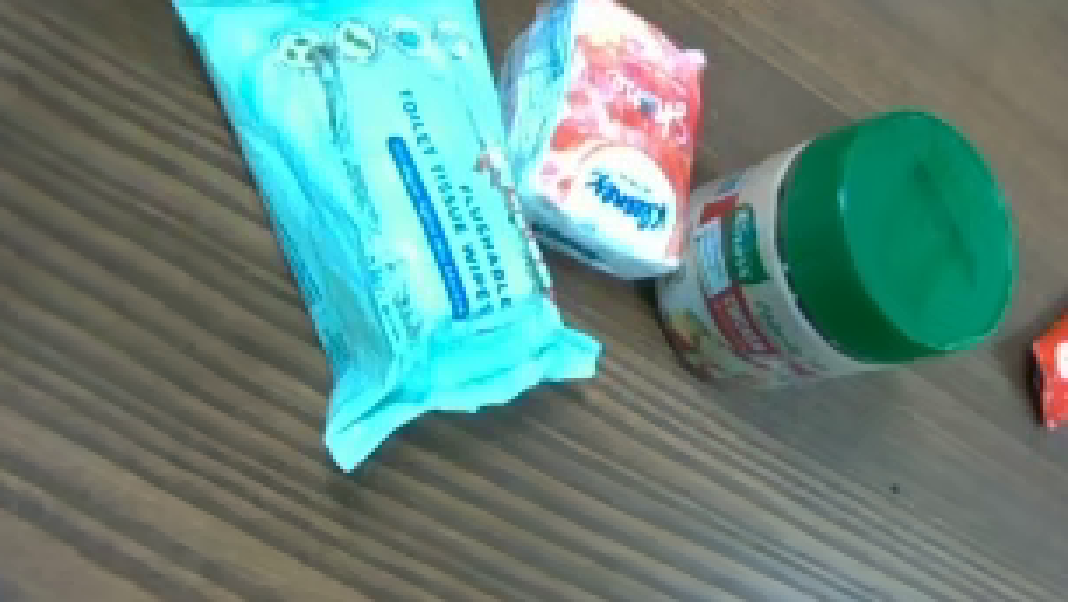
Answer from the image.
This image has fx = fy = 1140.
Check whether the width of the green-lidded jar seen at <845, 243> is under 10 cm.
[A] Yes
[B] No
[A]
How long is the green-lidded jar seen at <845, 243>, measured along its longest visible side?
[A] 10.0 cm
[B] 4.8 cm
[A]
For this image, determine the depth of the green-lidded jar seen at <845, 243>.
[A] 45.9 cm
[B] 28.3 cm
[C] 17.4 cm
[B]
Calculate the distance from the green-lidded jar seen at <845, 243> to the teal wipes pack seen at <341, 43>.
[A] 25.2 cm
[B] 13.5 cm
[B]
i need the depth for the teal wipes pack seen at <341, 43>
[A] 28.5 cm
[B] 119.2 cm
[C] 58.3 cm
[A]
